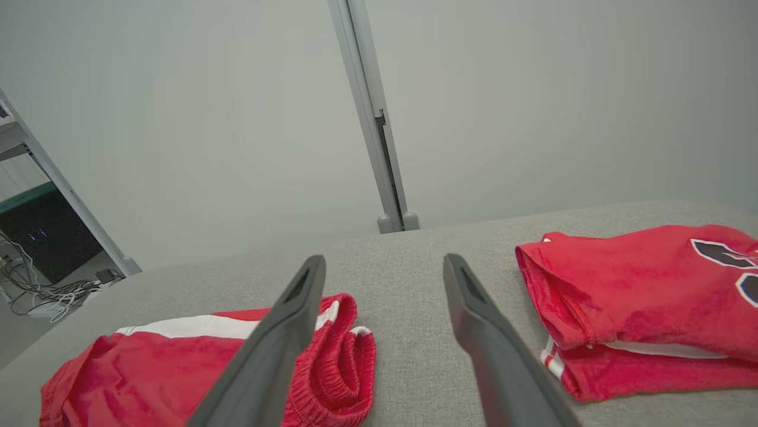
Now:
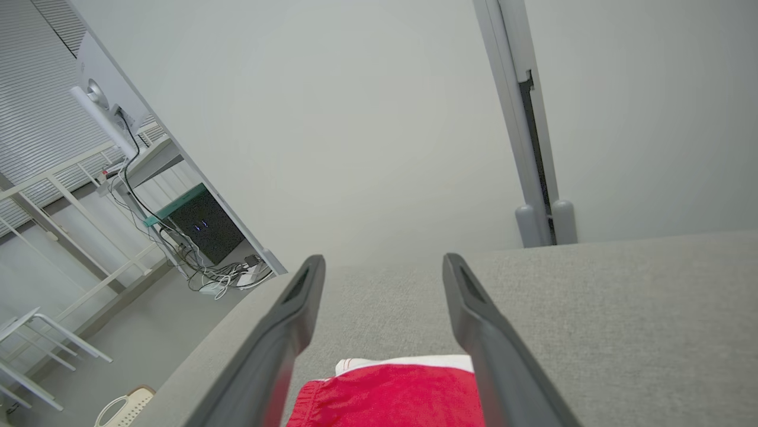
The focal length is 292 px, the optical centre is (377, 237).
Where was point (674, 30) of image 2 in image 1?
[470, 97]
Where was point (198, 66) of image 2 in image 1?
[71, 49]
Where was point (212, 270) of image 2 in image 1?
[49, 289]
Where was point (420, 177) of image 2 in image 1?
[299, 186]
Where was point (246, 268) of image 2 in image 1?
[97, 284]
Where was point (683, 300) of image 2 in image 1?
[443, 250]
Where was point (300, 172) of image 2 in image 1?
[178, 172]
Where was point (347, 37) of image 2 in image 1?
[237, 55]
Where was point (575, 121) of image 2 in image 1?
[414, 152]
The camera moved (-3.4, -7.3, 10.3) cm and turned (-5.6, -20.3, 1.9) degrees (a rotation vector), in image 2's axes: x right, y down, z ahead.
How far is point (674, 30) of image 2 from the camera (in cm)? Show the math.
Match in image 1: (470, 97)
Lens distortion: too large to triangulate
Depth by eye ≈ 38.2 cm
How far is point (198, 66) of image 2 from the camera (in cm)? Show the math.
Match in image 1: (71, 49)
Lens distortion: too large to triangulate
Depth by eye ≈ 76.5 cm
